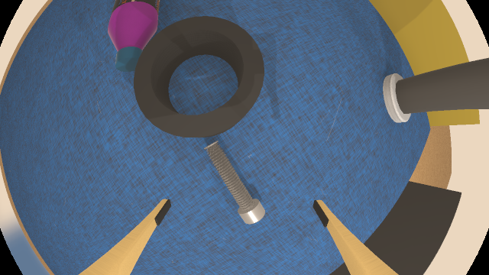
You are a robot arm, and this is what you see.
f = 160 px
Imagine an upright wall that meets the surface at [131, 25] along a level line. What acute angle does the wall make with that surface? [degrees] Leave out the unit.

51

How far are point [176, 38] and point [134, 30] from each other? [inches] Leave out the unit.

2

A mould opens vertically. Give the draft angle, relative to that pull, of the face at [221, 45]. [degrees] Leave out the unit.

0

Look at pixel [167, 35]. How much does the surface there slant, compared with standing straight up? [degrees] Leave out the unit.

89

